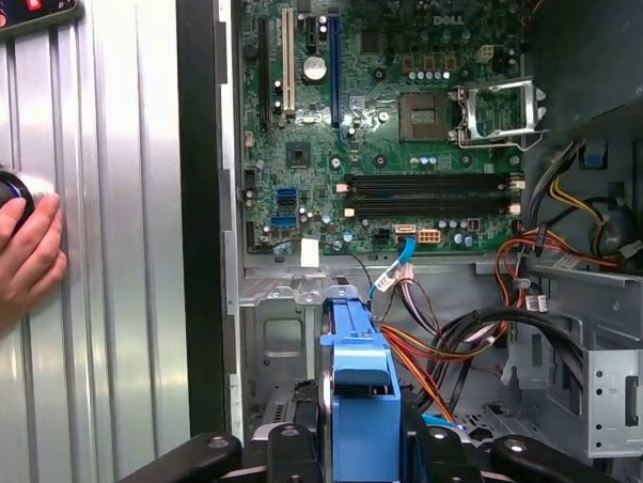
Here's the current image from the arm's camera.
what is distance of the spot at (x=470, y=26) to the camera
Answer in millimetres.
Roughly 374 mm from the viewpoint.
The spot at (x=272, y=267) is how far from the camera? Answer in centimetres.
Looks like 38.4 cm.
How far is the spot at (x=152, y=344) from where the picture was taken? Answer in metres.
It's roughly 0.397 m from the lens.
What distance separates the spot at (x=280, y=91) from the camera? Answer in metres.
The spot at (x=280, y=91) sits about 0.368 m away.
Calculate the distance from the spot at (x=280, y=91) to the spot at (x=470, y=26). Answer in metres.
Somewhere around 0.178 m.
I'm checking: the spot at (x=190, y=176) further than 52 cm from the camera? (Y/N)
N
